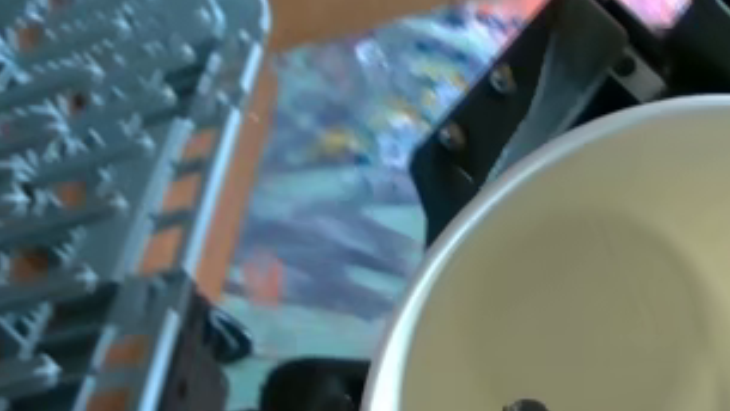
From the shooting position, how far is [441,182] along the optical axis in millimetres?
202

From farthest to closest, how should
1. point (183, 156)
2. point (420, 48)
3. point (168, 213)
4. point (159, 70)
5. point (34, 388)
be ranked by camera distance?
point (420, 48)
point (159, 70)
point (183, 156)
point (168, 213)
point (34, 388)

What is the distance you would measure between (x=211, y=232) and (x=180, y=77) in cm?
14.9

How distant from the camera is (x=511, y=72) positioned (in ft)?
0.651

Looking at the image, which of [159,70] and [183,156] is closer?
[183,156]

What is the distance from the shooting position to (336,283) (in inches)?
46.68

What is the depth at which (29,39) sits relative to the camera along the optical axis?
0.511 meters

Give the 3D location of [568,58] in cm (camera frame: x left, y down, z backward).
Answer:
(-4.9, -3.6, -18.3)

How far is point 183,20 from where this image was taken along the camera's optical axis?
63.7 cm

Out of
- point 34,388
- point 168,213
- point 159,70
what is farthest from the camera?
point 159,70

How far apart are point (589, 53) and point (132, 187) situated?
0.388m

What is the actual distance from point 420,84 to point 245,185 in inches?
10.97

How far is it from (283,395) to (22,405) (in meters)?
0.139

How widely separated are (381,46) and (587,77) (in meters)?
0.764

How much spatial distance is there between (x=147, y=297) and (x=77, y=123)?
15.7 centimetres

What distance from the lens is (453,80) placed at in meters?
0.951

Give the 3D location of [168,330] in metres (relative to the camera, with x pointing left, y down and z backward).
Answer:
(0.101, 0.065, -0.419)

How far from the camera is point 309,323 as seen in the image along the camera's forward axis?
1.241m

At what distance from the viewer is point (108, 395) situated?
1.312 feet

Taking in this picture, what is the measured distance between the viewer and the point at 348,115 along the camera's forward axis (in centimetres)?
99.5

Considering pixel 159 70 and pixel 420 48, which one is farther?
pixel 420 48

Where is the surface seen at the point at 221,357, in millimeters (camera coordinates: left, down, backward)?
(108, 116, -616)
